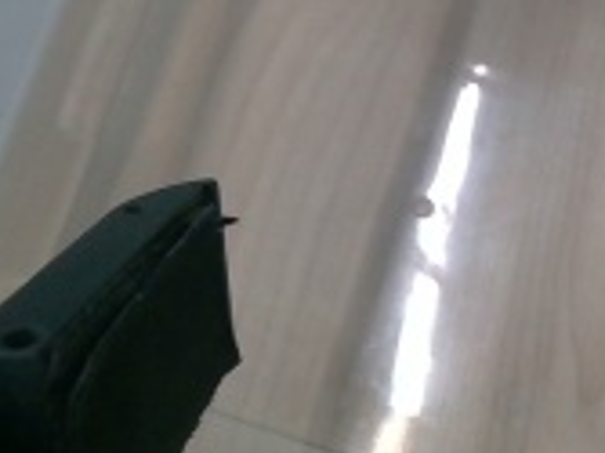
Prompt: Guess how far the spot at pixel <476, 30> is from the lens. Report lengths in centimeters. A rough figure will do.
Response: 23cm.

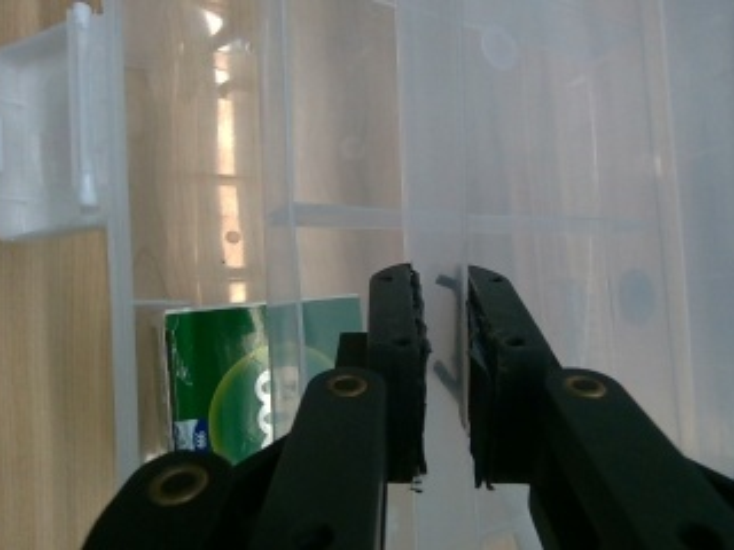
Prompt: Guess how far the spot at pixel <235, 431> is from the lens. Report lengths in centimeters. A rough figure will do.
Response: 18cm.

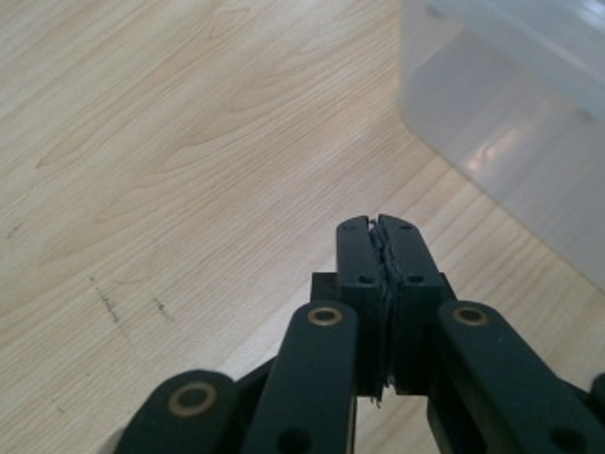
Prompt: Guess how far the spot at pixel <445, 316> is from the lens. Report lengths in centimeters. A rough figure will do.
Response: 7cm.

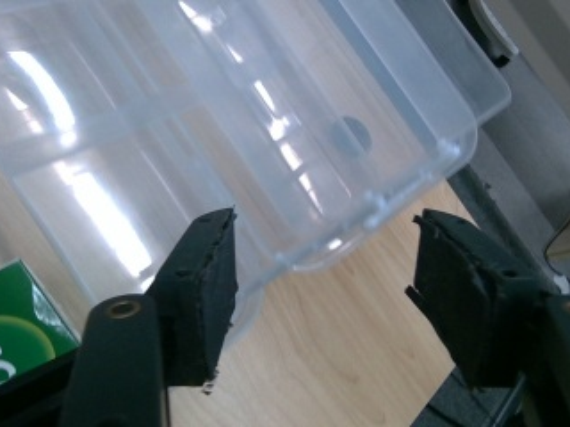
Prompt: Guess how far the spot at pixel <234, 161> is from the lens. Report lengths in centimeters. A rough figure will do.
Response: 31cm.

